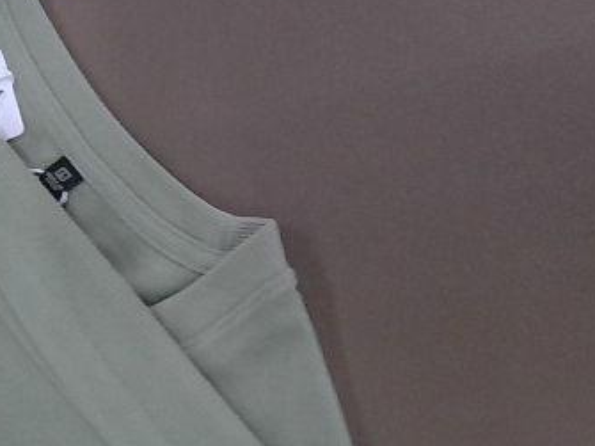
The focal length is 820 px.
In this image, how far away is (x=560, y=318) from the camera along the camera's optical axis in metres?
0.293

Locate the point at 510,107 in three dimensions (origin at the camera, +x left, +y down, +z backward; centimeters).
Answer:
(-7.7, -4.2, -30.0)

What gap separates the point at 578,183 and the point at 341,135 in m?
0.086

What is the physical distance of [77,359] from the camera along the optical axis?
1.080 ft

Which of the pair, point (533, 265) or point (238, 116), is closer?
point (533, 265)

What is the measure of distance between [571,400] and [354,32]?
0.155 m

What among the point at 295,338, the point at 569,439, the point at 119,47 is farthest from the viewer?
the point at 119,47

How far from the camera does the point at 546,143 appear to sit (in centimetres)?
29.7

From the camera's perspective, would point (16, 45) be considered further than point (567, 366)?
Yes

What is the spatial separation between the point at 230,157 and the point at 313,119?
0.036 m

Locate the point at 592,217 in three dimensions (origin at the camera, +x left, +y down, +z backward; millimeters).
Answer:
(-103, -2, -293)

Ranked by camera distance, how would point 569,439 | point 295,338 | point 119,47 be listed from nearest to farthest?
point 569,439, point 295,338, point 119,47

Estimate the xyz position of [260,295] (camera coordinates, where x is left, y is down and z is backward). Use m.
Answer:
(0.014, 0.028, -0.317)

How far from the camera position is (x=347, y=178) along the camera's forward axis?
1.023ft

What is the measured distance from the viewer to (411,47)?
1.014 ft

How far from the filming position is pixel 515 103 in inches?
11.82

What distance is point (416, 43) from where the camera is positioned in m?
0.309

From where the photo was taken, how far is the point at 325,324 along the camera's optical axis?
31.1 centimetres

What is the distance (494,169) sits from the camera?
0.986ft

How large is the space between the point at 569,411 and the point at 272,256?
120 millimetres

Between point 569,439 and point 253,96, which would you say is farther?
point 253,96

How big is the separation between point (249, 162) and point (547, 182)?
11.1 centimetres

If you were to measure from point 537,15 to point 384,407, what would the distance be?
0.153 metres
